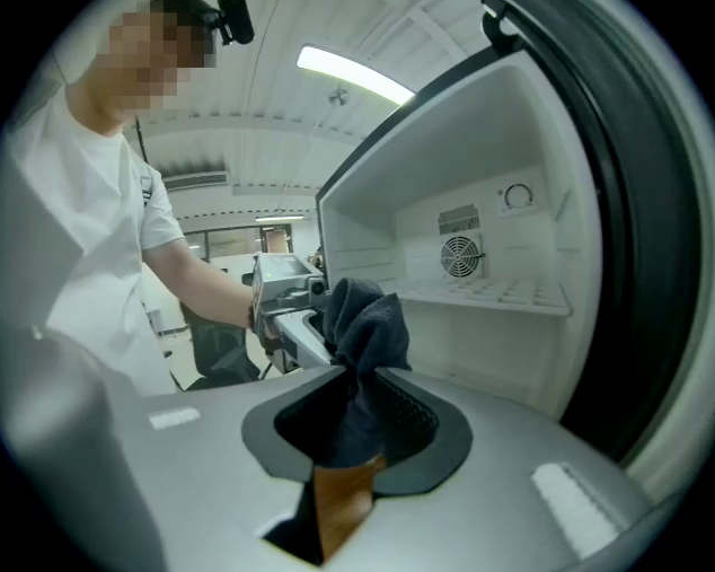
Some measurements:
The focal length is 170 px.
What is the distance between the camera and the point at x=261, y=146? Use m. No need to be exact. 1.82 m
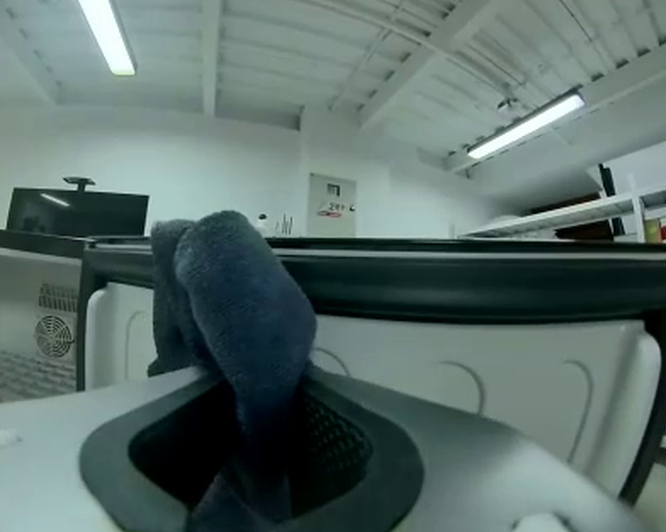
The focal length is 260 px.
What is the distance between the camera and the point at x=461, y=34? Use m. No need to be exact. 1.27 m
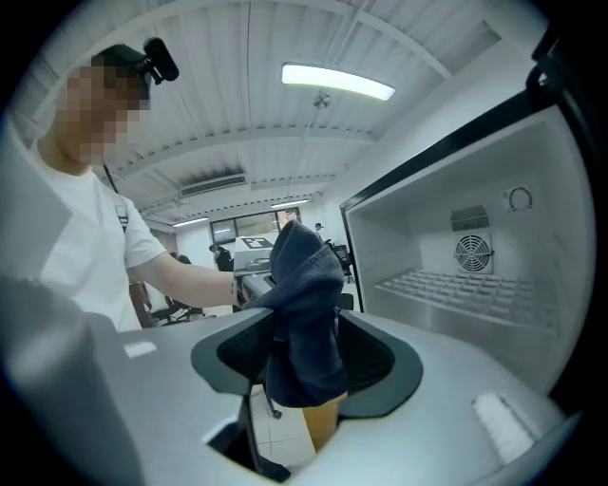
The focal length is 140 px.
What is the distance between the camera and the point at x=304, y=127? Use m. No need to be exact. 1.95 m
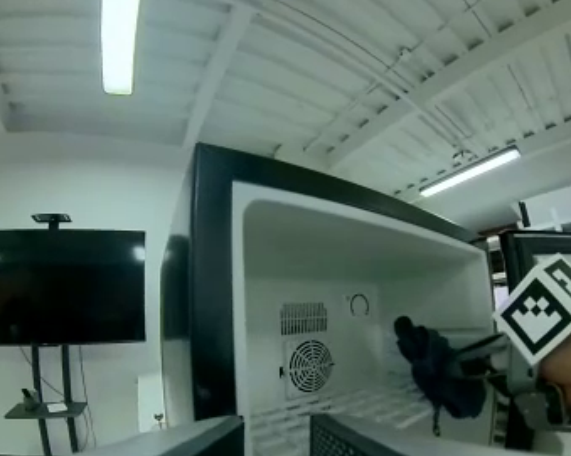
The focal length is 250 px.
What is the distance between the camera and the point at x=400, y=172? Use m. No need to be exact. 3.22 m
